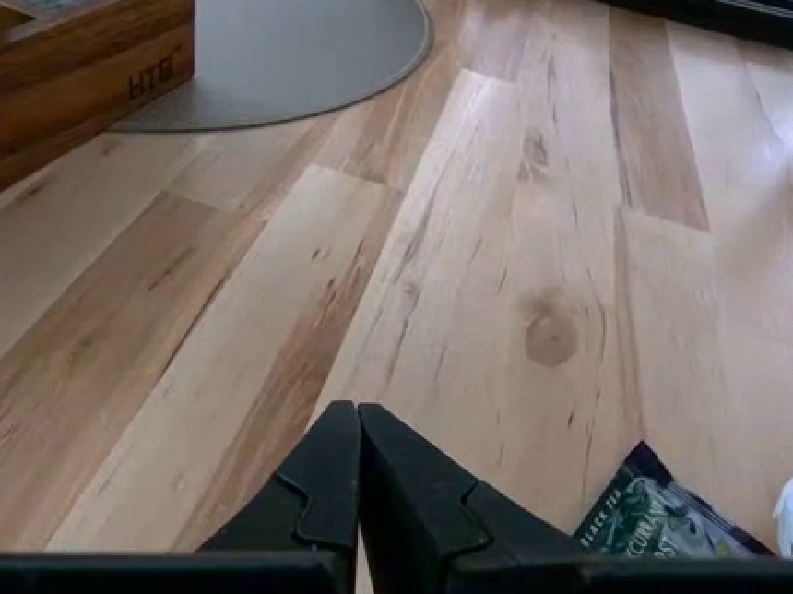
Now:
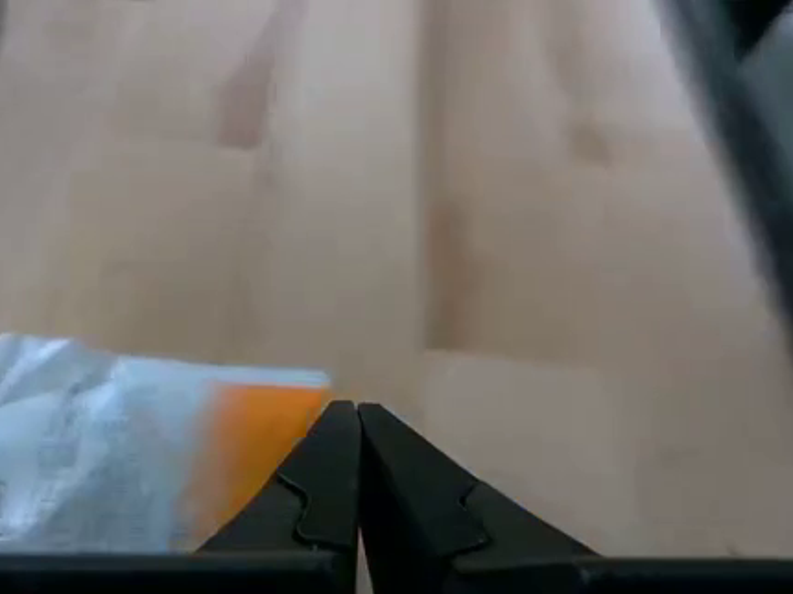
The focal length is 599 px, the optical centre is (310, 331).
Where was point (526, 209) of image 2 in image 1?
out of view
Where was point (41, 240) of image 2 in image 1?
[738, 402]
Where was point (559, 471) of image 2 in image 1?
out of view
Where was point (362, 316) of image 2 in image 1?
out of view
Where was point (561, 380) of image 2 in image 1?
out of view
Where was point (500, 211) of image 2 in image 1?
out of view
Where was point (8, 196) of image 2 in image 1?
[697, 363]
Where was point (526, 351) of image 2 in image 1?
out of view
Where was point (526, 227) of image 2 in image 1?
out of view
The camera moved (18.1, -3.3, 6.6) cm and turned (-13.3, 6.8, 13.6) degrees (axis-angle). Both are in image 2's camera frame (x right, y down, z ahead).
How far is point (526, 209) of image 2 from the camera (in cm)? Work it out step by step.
Same point in image 1: out of view, so can't triangulate
Estimated depth ≈ 16.2 cm
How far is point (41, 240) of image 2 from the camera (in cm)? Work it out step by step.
Same point in image 1: (738, 402)
Lens distortion: small
With the camera's turn undone = (738, 402) rotated by (13.3, -6.8, -13.6) degrees = (634, 174)
Parallax in x = 634 - 41 = 593 px
Pixels from centre = 634 - 310 = 324 px
Depth = (focal length · move right - pixels from centre · move ahead) / parallax = (599 · 18.1 - 324 · 6.6) / 593 = (10841.9 - 2138.4) / 593 = 8703.5 / 593 = 14.7 cm
